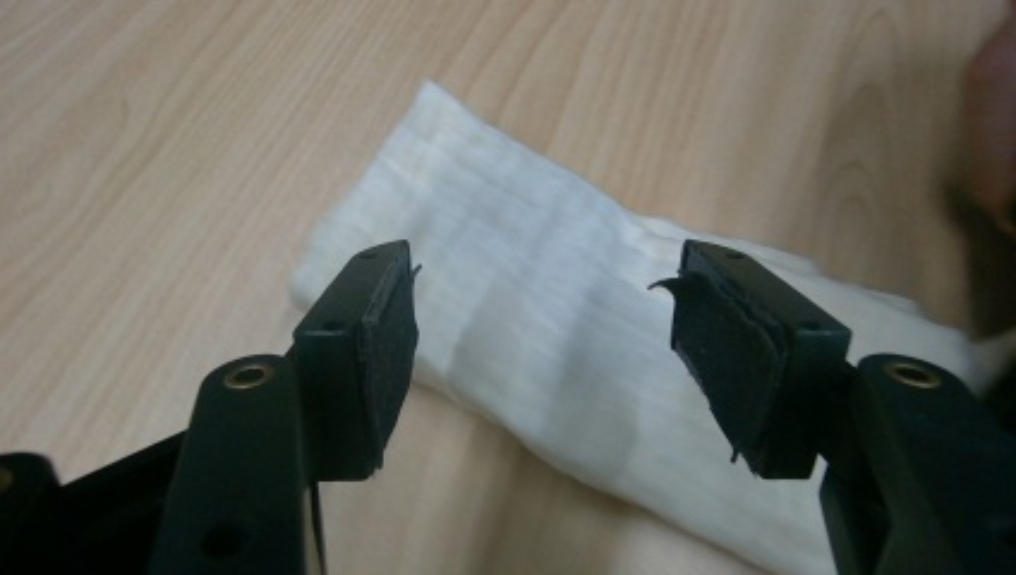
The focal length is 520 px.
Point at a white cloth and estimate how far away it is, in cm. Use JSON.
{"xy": [545, 324], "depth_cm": 14.7}
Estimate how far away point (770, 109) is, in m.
0.177
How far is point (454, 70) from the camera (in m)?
0.183
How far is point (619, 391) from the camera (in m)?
0.140
